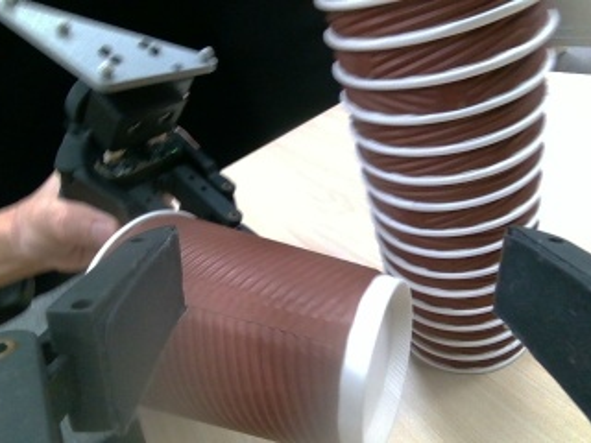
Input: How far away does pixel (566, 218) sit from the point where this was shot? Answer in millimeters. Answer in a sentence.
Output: Pixel (566, 218) sits 318 mm from the camera.
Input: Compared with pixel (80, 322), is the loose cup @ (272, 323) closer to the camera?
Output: no
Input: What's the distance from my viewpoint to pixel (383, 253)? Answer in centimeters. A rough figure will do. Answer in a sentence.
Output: The distance from the camera to pixel (383, 253) is 23 cm.
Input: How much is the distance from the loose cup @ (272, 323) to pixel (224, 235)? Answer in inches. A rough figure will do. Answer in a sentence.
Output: The vector from the loose cup @ (272, 323) to pixel (224, 235) has a length of 2 in.
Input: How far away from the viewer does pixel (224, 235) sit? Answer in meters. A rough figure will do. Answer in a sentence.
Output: The distance between the lens and pixel (224, 235) is 0.18 m.
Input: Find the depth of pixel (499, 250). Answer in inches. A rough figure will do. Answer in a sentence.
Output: From where the picture was taken, pixel (499, 250) is about 7 in away.
